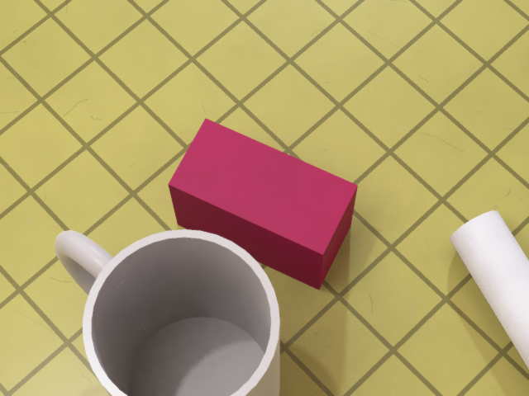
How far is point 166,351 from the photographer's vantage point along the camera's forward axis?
1.615 feet

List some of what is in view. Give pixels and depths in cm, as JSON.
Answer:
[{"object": "mug", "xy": [176, 315], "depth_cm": 48.9}]

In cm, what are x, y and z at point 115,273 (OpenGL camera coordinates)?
(-5.4, -2.7, -40.2)

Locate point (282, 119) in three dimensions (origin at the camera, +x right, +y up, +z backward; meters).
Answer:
(0.009, 0.038, -0.538)

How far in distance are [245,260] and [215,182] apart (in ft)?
0.268

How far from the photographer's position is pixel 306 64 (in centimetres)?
54.9

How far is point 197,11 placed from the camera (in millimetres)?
561

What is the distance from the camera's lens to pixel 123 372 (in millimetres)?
471

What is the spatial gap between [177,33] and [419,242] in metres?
0.159

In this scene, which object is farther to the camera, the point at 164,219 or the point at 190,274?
the point at 164,219

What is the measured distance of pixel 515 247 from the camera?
1.601ft

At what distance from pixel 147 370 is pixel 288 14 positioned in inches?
7.58

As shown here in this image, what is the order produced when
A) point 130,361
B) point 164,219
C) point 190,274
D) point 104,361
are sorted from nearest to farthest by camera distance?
point 104,361 → point 190,274 → point 130,361 → point 164,219

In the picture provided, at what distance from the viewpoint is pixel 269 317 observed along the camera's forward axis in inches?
15.98

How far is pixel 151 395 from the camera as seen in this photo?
1.591 feet

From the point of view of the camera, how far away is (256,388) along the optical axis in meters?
0.387

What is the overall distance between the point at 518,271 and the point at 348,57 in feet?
0.458

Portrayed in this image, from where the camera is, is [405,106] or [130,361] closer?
[130,361]
